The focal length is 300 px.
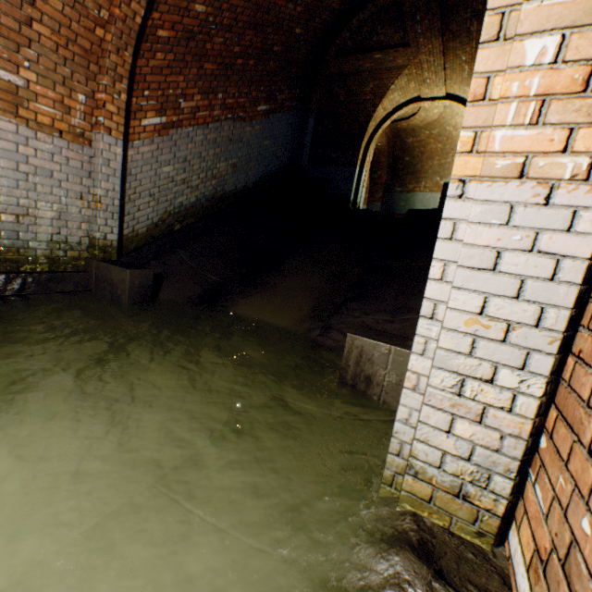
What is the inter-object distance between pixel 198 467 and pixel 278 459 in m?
0.49

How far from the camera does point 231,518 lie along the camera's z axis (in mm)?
1445

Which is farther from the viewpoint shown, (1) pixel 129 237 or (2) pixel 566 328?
(1) pixel 129 237

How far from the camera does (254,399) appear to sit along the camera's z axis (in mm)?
2840

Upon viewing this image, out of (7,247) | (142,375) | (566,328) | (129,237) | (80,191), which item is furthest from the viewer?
(129,237)

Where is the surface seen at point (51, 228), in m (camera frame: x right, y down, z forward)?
(-2.94, -0.82, 3.56)

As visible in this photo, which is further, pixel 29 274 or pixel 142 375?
pixel 29 274

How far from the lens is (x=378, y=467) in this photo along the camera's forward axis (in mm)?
1667

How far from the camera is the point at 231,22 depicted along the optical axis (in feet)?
15.4

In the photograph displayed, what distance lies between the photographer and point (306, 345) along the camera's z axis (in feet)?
11.2

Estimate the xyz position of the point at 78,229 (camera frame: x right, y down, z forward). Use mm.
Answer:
(-2803, -851, 3809)

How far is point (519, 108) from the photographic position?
91 centimetres

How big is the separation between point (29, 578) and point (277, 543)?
0.96 meters

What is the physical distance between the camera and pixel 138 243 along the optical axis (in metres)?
4.56

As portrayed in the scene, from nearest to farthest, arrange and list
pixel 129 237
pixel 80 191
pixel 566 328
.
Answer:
pixel 566 328 → pixel 80 191 → pixel 129 237

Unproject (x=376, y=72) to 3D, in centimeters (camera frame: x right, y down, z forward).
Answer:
(265, -731, 968)

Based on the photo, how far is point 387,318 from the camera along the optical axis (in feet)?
11.2

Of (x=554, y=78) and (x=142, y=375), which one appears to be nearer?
(x=554, y=78)

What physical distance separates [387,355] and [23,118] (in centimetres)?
433

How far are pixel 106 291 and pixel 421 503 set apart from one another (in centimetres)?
399

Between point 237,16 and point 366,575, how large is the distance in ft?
21.8

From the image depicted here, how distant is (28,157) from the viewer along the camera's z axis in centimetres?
323

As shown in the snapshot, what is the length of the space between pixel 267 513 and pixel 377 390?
1.13 meters
